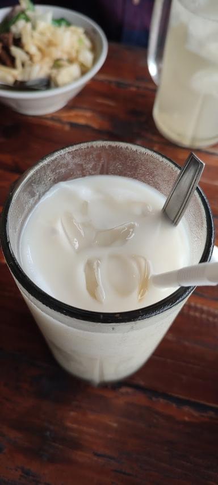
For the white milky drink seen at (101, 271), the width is 3 inches.
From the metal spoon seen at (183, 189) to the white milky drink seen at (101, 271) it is 2 inches.
